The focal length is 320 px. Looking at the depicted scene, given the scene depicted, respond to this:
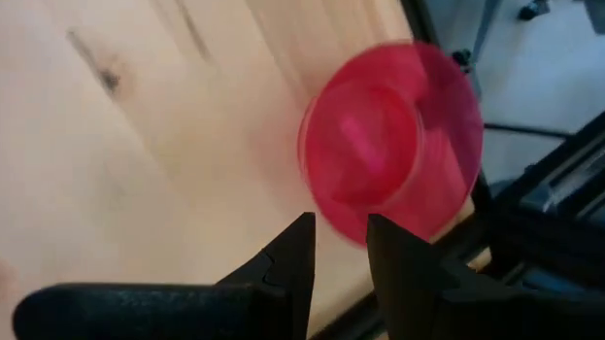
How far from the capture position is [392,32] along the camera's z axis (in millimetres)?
259

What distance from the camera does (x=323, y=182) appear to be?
0.792ft

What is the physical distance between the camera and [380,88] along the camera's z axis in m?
0.248

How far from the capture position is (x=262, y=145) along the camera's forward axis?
23.1cm

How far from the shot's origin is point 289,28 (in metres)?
0.230

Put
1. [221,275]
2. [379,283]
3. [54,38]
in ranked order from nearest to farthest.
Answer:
[379,283] → [54,38] → [221,275]

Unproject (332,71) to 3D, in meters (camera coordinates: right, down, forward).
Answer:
(0.024, -0.077, 0.245)

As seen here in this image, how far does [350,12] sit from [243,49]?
91mm

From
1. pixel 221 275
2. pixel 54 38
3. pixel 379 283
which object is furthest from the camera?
pixel 221 275

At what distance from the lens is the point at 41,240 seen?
18.9 centimetres

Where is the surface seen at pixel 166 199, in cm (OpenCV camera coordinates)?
(-9.1, 2.0, 21.2)

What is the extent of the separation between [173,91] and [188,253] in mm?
110

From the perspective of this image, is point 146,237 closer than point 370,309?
Yes

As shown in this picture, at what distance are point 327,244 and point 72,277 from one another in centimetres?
17.6

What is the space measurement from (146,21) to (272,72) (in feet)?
0.280

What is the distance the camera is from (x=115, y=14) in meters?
0.192

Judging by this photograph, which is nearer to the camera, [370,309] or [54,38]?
[54,38]

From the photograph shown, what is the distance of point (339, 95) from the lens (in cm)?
23.8

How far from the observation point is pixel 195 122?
0.214 metres

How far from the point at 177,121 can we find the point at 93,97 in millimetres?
49

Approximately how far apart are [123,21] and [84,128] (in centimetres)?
7.0

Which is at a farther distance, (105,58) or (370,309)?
(370,309)

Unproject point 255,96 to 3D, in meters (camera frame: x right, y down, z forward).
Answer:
(-0.033, -0.052, 0.226)
